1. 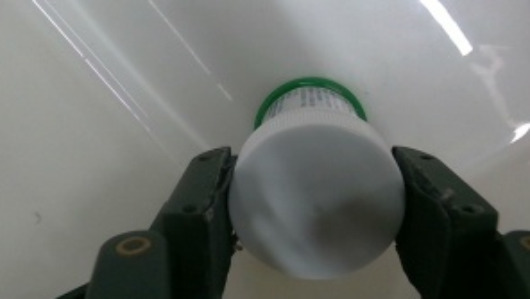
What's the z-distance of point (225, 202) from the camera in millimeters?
80 millimetres
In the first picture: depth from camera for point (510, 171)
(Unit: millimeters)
130 millimetres
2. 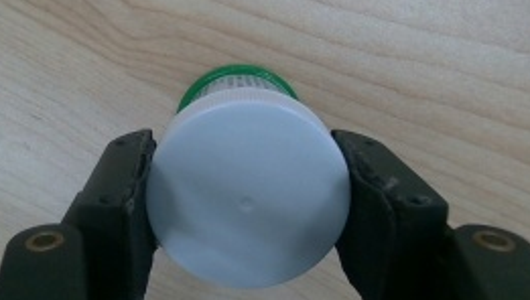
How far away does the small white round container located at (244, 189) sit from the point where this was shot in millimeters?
74 millimetres
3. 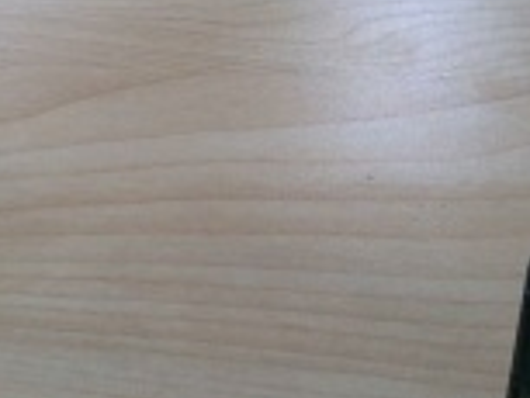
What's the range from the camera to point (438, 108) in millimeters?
181 millimetres
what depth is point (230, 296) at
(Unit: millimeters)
143 millimetres
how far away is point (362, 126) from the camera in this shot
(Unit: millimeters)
177 millimetres
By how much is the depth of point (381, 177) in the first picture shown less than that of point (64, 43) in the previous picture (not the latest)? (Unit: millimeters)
50 millimetres
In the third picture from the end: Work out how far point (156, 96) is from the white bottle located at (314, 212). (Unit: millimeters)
84 millimetres
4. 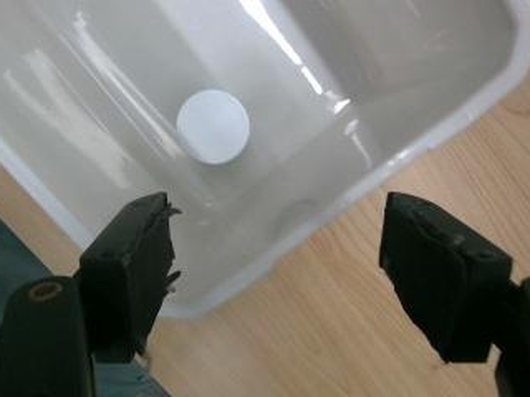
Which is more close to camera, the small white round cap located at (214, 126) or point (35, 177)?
point (35, 177)
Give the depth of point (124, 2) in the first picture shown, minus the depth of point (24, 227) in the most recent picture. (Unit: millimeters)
-135 millimetres
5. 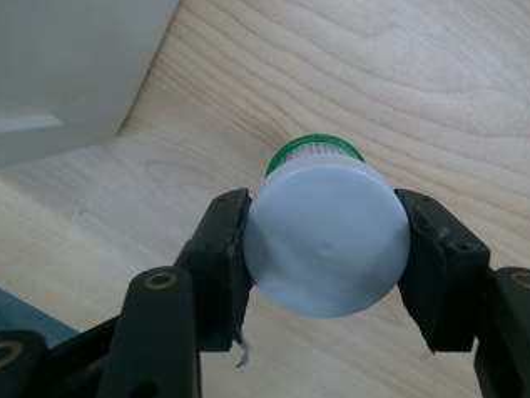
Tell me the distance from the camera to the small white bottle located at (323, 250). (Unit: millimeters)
74 millimetres
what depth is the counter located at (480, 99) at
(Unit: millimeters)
173 millimetres
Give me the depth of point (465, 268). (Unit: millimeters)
64 millimetres
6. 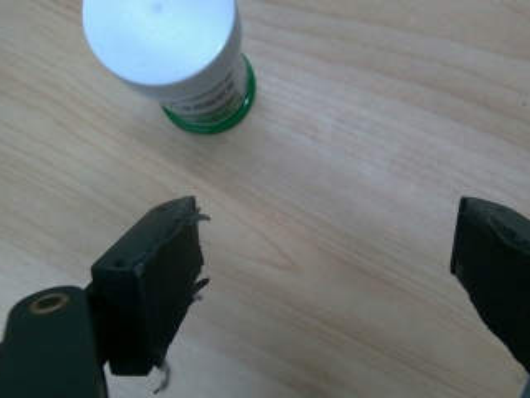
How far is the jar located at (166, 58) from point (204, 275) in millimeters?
83 millimetres
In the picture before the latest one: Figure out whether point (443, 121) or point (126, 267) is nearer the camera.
point (443, 121)
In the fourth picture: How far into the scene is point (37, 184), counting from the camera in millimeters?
131 millimetres
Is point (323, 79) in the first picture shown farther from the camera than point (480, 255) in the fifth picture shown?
yes
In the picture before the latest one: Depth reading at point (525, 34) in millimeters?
162 millimetres
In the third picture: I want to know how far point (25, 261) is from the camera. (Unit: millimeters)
150 millimetres
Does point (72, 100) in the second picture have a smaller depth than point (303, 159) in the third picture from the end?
yes
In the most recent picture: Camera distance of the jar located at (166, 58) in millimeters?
95 millimetres
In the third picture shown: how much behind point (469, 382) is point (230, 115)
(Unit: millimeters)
50 millimetres
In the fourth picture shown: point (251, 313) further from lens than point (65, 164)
yes
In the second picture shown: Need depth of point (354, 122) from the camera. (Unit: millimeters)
140 millimetres
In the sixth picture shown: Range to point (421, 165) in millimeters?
140 millimetres
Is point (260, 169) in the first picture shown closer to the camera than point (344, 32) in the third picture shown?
yes
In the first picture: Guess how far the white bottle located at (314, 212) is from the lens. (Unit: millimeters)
75 millimetres
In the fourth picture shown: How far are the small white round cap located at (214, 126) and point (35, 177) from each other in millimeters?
93 millimetres
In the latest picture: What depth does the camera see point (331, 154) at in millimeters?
143 millimetres
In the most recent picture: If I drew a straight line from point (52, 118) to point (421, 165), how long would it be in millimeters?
151 millimetres
